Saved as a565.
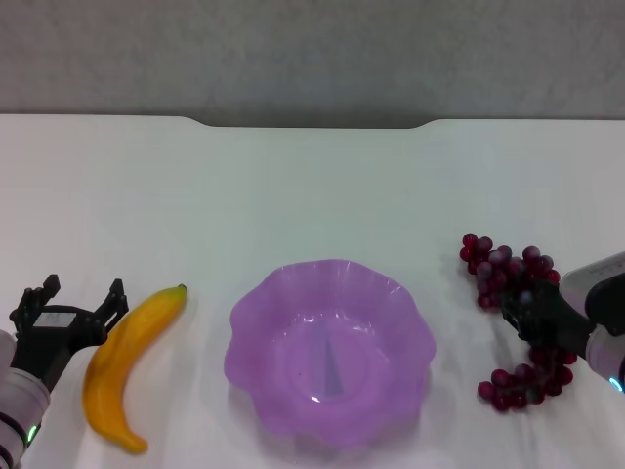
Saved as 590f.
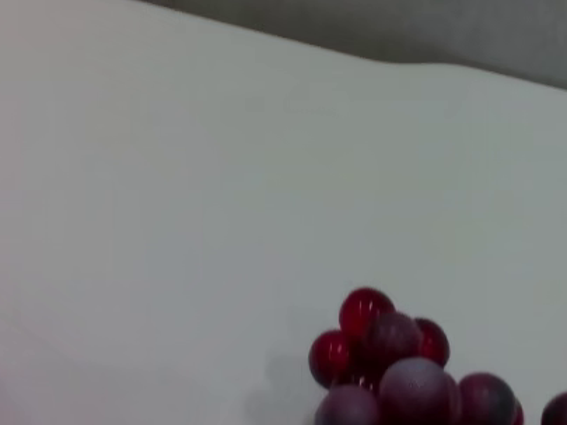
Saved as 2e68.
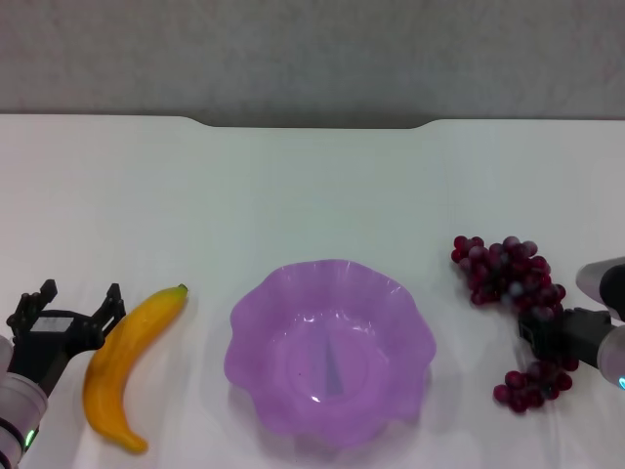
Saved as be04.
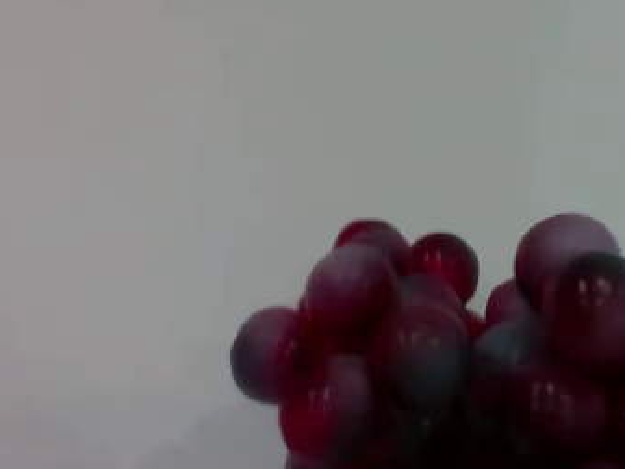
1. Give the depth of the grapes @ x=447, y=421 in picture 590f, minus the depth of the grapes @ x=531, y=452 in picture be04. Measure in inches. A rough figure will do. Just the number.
2
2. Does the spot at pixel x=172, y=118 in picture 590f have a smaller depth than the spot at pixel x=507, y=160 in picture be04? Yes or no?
No.
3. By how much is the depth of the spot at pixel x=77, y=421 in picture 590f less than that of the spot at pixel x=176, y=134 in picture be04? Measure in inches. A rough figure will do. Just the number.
3
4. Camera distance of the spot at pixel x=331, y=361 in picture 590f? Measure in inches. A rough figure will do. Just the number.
10
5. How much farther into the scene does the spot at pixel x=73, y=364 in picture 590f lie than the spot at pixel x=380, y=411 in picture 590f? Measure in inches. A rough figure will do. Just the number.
2
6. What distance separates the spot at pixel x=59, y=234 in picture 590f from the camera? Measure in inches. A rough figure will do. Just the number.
13
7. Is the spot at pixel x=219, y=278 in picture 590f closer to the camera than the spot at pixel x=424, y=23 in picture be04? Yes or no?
Yes.
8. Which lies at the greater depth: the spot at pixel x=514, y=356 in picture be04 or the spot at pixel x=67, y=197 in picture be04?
spot at pixel x=67, y=197 in picture be04
